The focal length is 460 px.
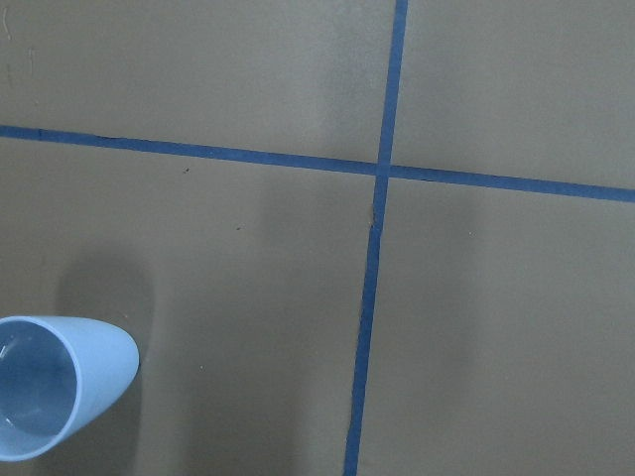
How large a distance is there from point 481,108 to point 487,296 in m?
0.150

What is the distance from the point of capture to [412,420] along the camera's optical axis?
34.6 centimetres

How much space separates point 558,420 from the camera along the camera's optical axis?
1.122ft

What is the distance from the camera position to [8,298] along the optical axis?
36.9 cm

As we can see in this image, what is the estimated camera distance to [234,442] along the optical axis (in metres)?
0.350

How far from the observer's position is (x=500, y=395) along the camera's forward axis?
1.134 ft

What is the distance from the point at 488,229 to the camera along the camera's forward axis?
0.360 meters

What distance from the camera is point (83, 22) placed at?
0.393 m

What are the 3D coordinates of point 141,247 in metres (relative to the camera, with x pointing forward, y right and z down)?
(0.370, -0.143, 0.009)

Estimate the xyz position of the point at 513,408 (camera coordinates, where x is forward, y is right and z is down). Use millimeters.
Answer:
(344, 146, 129)

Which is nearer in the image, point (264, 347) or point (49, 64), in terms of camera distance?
point (264, 347)

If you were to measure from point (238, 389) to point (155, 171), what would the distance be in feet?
0.615

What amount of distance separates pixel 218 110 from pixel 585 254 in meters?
0.313

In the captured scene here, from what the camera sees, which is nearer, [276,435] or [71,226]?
[276,435]

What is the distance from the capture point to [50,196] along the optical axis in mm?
377

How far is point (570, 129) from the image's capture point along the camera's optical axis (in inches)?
14.39

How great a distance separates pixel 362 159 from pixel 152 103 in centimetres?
18.1

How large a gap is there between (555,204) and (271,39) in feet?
0.874

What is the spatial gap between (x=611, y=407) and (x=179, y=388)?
328 millimetres

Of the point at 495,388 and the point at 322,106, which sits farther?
the point at 322,106

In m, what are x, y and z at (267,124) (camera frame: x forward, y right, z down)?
(0.376, -0.042, -0.092)
